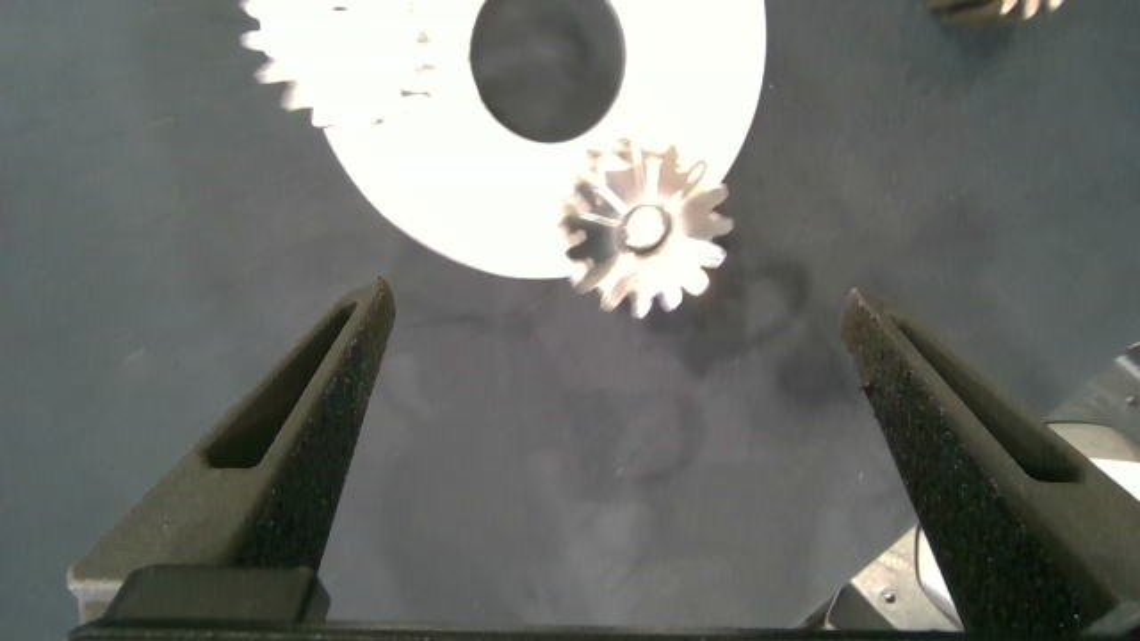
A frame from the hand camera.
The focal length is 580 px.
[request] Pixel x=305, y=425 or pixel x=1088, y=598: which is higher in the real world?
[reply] Pixel x=1088, y=598.
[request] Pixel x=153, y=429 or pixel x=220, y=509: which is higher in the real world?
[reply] Pixel x=220, y=509.
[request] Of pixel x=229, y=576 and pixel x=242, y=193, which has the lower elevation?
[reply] Pixel x=242, y=193.
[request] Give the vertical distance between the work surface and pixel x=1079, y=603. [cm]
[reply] 15.7 centimeters.
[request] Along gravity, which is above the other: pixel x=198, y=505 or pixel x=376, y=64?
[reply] Pixel x=198, y=505.
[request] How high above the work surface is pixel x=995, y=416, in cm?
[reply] 12.8 centimeters.
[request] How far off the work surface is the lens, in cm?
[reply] 19.8 centimeters.
